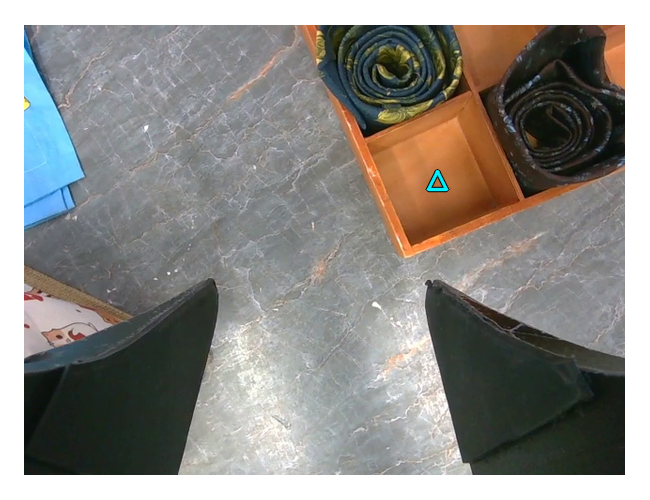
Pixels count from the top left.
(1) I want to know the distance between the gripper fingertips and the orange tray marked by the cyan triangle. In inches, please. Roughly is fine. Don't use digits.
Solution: Eight inches.
